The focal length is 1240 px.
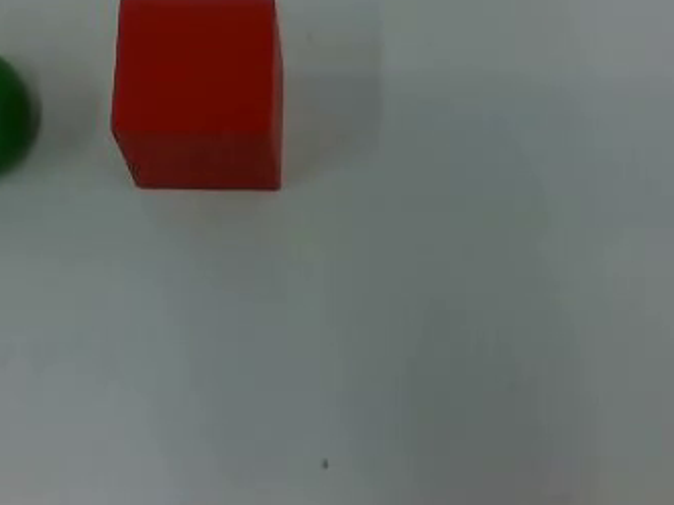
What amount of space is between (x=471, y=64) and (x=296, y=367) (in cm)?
12.3

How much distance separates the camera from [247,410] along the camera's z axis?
0.387 meters

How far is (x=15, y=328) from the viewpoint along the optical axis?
15.63 inches

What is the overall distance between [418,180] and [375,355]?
62 mm

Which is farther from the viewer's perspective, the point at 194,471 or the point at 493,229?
the point at 493,229

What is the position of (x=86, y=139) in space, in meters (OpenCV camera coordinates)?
(-0.085, -0.039, 0.420)

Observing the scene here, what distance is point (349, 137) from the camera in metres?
0.419

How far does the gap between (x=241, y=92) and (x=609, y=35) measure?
0.462ft

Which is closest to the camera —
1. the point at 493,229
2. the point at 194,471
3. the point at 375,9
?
the point at 194,471

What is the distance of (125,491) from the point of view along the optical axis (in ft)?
1.242

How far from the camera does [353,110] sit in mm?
423

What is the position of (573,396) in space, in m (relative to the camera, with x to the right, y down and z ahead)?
(0.073, 0.045, 0.388)

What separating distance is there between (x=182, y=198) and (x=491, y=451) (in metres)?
0.130

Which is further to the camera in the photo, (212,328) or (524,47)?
(524,47)

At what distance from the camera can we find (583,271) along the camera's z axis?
0.402 m

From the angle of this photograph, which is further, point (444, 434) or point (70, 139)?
point (70, 139)

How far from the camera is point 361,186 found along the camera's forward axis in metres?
0.413

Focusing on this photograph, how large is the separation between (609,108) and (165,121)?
0.153m

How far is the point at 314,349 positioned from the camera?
1.291ft

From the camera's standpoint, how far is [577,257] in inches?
15.88

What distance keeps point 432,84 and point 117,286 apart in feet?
0.417

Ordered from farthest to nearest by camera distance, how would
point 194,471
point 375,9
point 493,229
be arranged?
point 375,9
point 493,229
point 194,471

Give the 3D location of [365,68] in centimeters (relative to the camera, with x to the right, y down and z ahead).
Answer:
(1.0, -6.4, 42.8)
